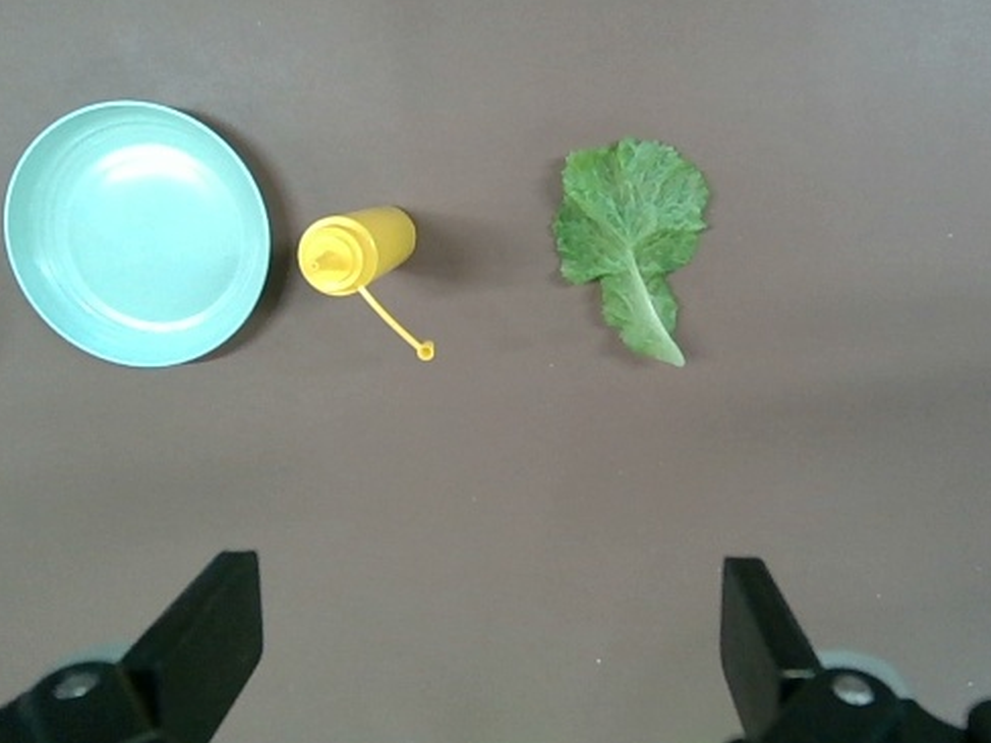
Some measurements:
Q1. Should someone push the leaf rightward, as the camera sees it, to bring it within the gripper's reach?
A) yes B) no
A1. B

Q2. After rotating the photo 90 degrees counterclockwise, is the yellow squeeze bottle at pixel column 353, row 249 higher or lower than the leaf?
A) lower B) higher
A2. A

